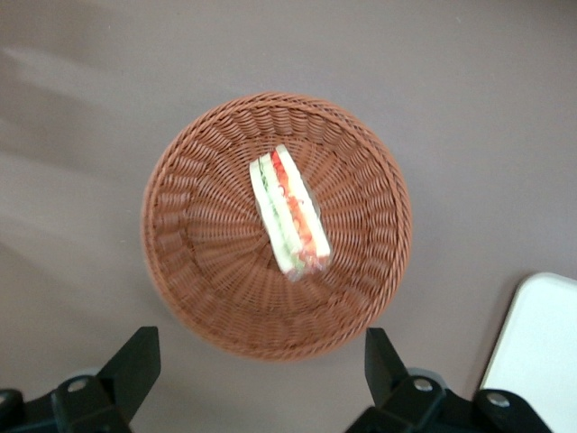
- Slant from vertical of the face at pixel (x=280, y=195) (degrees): 43°
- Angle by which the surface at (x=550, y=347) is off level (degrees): 1°
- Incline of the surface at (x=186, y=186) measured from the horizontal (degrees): 60°
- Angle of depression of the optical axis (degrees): 86°
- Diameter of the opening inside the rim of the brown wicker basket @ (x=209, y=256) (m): 0.273 m
